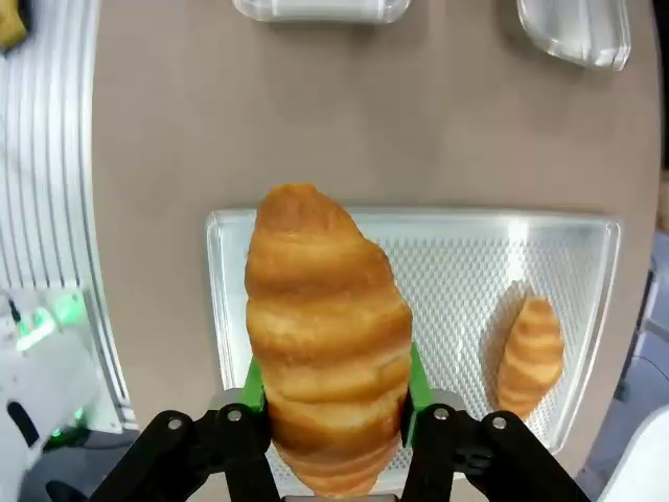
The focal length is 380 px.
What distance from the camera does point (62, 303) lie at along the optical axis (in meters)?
0.434

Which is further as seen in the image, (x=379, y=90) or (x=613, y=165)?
(x=613, y=165)

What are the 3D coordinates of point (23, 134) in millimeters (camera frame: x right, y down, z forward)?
(-434, -173, 377)

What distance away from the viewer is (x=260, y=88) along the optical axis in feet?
0.899

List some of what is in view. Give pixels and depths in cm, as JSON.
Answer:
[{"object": "tray", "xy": [460, 235], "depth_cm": 31.8}]

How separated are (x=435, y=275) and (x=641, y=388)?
2.083 m

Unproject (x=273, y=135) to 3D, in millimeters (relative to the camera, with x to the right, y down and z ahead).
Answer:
(-49, -97, 285)

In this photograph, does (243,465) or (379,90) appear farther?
(379,90)

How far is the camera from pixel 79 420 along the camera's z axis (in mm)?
476

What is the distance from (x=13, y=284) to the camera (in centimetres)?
42.8

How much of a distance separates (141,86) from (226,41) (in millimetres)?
80

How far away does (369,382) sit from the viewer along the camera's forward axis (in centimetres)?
10.1

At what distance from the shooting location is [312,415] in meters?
0.101

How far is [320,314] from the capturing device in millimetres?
99

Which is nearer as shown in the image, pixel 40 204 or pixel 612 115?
pixel 612 115

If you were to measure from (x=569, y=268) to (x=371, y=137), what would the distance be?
9.42 inches

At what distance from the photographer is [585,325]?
359 mm

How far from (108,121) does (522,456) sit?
0.349m
